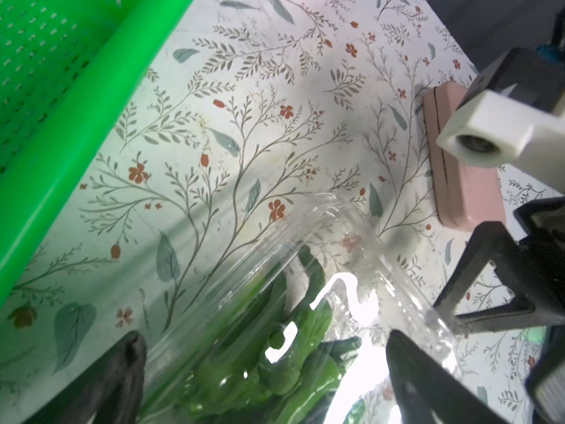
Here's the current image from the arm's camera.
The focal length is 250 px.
how much to move the arm left or right and up or down so it lines up with the green basket seen at (30, 56)
15.5 centimeters to the left and 9.4 centimeters up in the gripper's own frame.
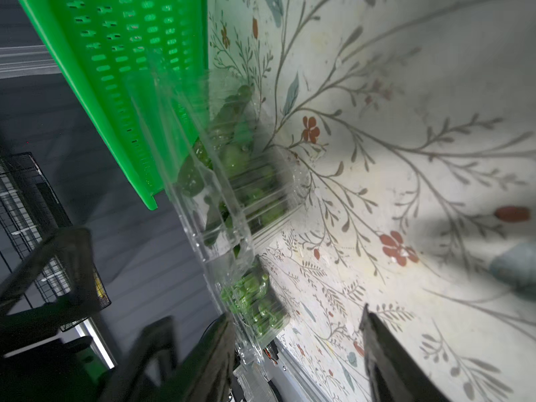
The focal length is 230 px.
how much to move the arm left or right and up or down so it lines up with the green basket seen at (101, 37)
12.7 centimeters to the left and 10.9 centimeters up in the gripper's own frame.
